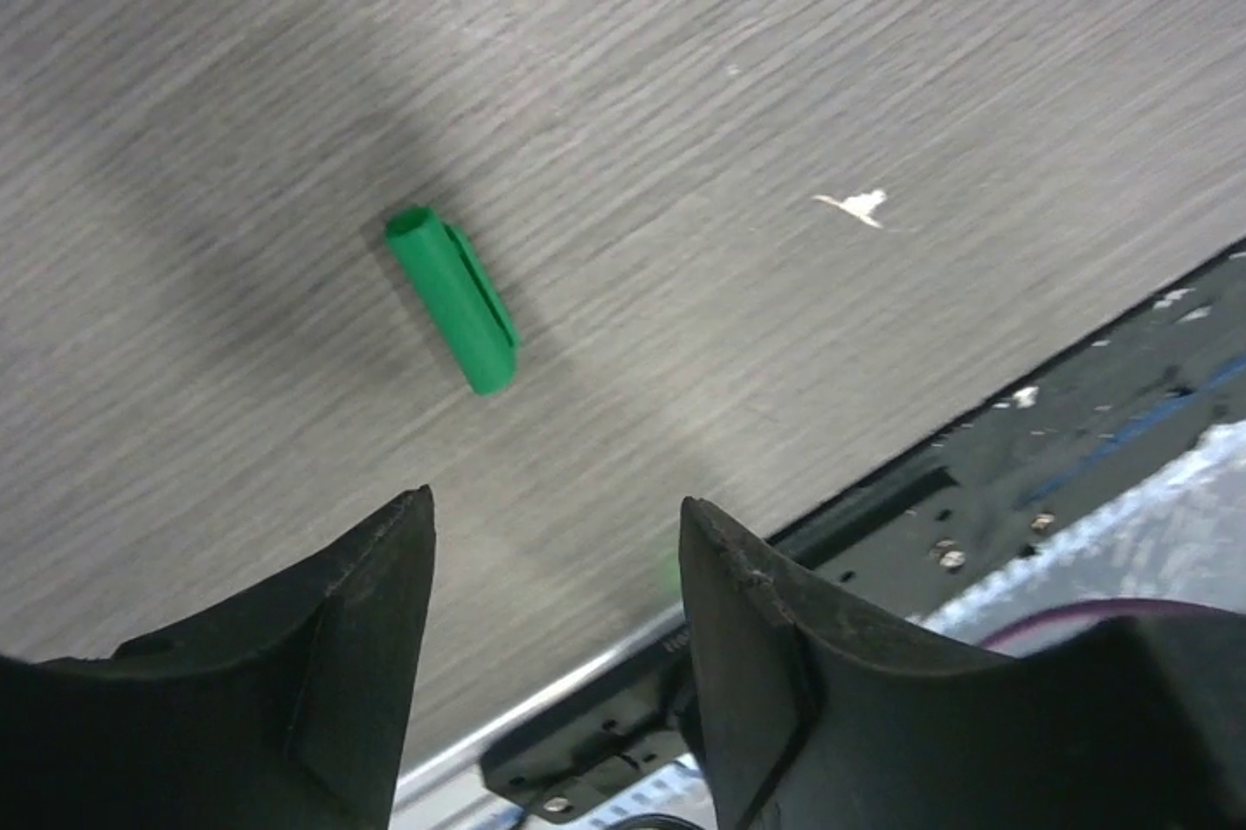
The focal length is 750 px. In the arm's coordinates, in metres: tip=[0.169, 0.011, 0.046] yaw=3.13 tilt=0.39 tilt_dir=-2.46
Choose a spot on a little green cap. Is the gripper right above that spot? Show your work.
Little green cap: at (452, 300)
Going straight down, the gripper lands at: (503, 393)
Gap right in the image ≈ -0.011 m
Gap up in the image ≈ 0.033 m
Image right, in the arm's axes = (cos(yaw), sin(yaw)) = (cos(3.13), sin(3.13)) = (-1.000, 0.012)
Image up, in the arm's axes = (-sin(yaw), cos(yaw)) = (-0.012, -1.000)
Move = gap right × image right + gap up × image up = -0.011 × (-1.000, 0.012) + 0.033 × (-0.012, -1.000) = (0.011, -0.033) m
Target = tip + move = (0.169, 0.011) + (0.011, -0.033) = (0.180, -0.022) m
Length of the move = √(0.011² + (-0.033)²) = 0.035 m
Lined up (within 0.02 m)? 0.035 ≥ 0.02, so no
